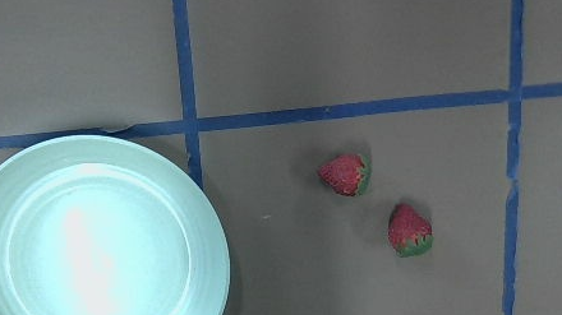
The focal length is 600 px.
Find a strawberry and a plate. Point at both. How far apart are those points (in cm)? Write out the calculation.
Strawberry: pixel (346, 172), depth ≈ 42.3 cm
Plate: pixel (91, 253), depth ≈ 45.0 cm
Gap in the image plane ≈ 19.6 cm
Depth gap = 45.0 - 42.3 = 2.7 cm
Distance = √(gap in the image plane² + depth gap²) = √(19.6² + 2.7²) = 19.8 cm
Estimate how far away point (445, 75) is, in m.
0.434
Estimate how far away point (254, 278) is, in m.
0.466
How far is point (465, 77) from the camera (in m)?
0.435
